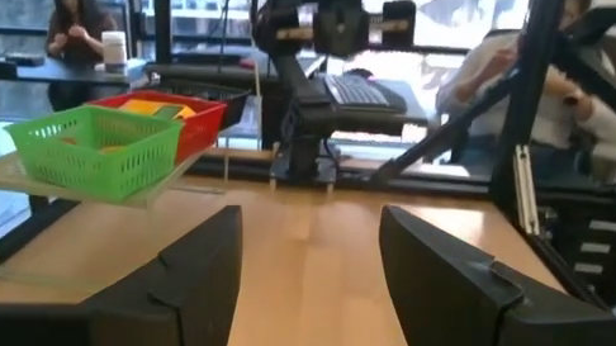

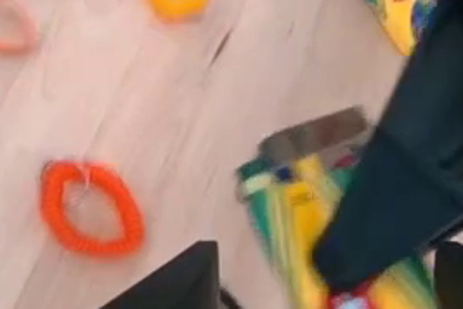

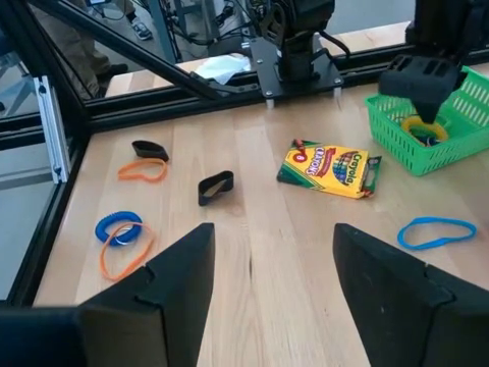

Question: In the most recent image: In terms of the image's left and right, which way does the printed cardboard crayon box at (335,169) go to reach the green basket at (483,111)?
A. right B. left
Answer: A. right

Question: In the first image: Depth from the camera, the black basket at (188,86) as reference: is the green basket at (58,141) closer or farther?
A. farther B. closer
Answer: B. closer

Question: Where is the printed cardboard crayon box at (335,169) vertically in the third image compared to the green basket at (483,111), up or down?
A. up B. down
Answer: B. down

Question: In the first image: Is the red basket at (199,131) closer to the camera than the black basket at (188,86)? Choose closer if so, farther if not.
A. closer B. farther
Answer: A. closer

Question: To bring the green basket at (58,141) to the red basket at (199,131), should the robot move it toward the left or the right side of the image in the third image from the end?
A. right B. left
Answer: A. right

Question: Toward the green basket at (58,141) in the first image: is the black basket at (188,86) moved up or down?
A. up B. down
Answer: B. down

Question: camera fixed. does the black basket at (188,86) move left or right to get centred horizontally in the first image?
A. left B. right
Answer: B. right

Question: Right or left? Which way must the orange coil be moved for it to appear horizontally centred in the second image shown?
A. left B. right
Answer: B. right

